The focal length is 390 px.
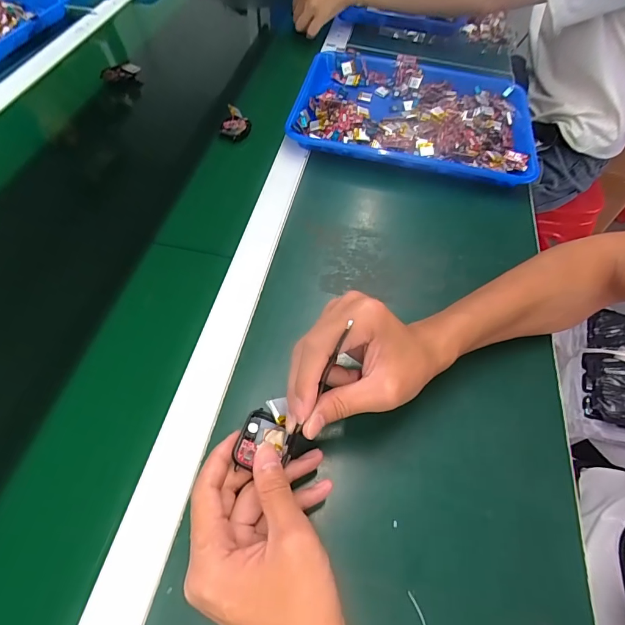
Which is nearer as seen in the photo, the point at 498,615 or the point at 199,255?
the point at 498,615

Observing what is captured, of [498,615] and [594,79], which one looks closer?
[498,615]

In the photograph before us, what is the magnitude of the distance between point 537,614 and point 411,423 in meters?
0.148

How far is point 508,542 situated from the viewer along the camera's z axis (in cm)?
29.0

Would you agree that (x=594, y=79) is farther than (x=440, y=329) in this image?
Yes

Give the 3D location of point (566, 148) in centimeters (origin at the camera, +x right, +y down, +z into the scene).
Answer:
(52.0, -33.6, 80.3)

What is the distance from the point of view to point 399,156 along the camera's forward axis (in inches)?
19.74

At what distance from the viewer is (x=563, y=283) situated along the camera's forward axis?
35.0 cm

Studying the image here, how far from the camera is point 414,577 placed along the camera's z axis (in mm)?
278

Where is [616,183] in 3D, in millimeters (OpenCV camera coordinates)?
(954, -405, 1234)

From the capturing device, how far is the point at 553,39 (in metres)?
0.747

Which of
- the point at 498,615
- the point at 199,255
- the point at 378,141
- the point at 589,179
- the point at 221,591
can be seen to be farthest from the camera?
the point at 589,179

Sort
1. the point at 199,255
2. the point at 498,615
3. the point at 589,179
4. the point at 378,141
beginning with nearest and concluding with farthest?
the point at 498,615 < the point at 199,255 < the point at 378,141 < the point at 589,179

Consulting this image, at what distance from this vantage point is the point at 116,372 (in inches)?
17.73

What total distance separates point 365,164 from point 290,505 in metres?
0.434

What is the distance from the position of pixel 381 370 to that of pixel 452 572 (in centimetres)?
15.3

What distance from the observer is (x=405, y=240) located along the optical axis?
46.1 cm

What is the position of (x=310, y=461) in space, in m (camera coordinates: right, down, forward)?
(-0.001, 0.108, 0.285)

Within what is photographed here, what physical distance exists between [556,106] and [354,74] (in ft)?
1.456

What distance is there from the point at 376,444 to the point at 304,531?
0.115m

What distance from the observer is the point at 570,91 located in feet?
2.452

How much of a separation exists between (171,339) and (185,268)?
0.087 m

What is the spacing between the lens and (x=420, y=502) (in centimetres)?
30.5
